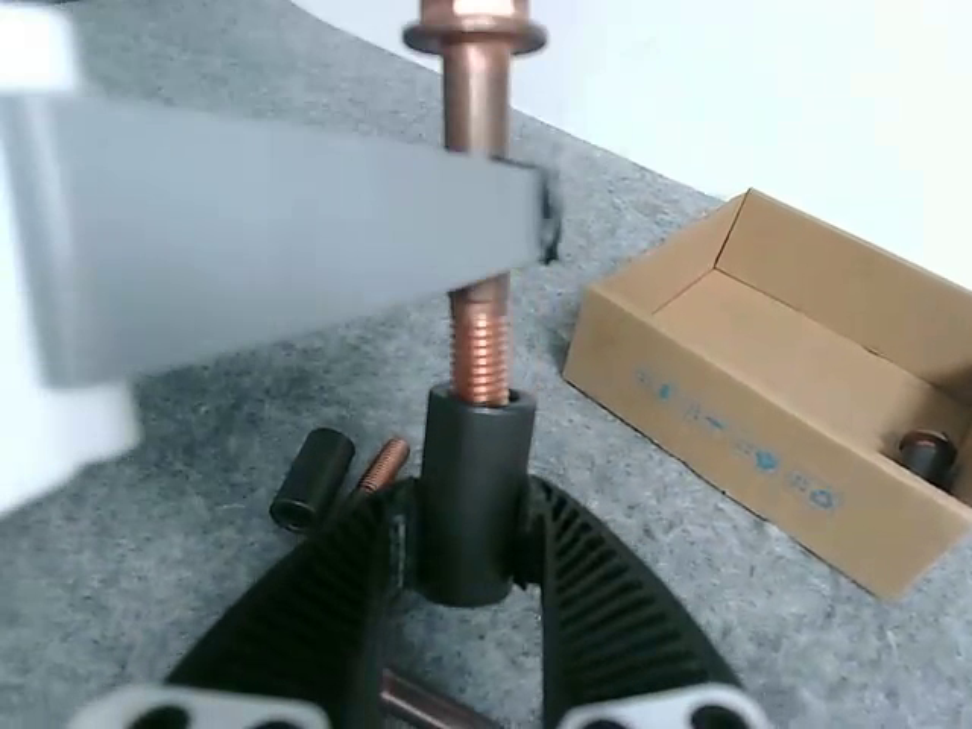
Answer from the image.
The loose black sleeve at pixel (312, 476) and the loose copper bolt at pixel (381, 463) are 1 in apart.
